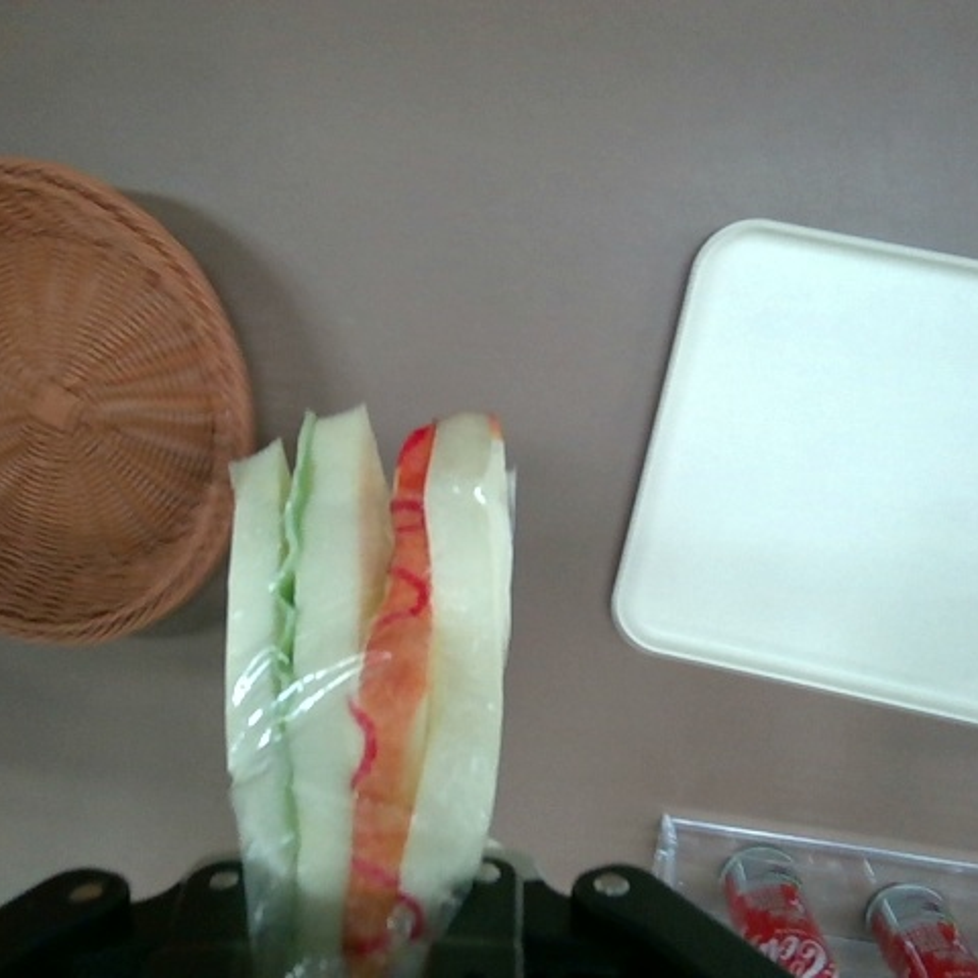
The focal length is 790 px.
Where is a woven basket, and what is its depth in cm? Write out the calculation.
Position in the image: (39, 392)
Edge pixels: (40, 164), (40, 638)
Size in pixels = 638 - 164 = 474 px
Physical size ~ 28.8 cm
Depth = focal length * physical size / size in pixels = 790 * 28.8 / 474 = 48.0 cm
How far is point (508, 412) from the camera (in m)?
0.49
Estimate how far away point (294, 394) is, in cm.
50.6
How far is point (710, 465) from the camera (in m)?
0.48
